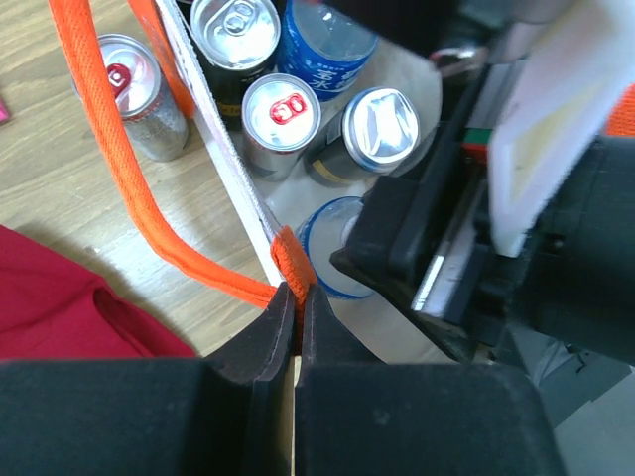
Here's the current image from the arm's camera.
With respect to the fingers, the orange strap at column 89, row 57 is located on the left.
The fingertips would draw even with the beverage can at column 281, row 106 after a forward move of 15.3 centimetres.
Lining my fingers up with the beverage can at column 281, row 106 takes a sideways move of 1.9 centimetres to the left.
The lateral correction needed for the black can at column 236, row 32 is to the left.
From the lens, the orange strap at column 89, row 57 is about 15.7 centimetres away.
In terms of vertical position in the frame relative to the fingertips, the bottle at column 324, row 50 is further up.
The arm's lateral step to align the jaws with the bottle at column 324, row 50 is 0.9 centimetres to the right.
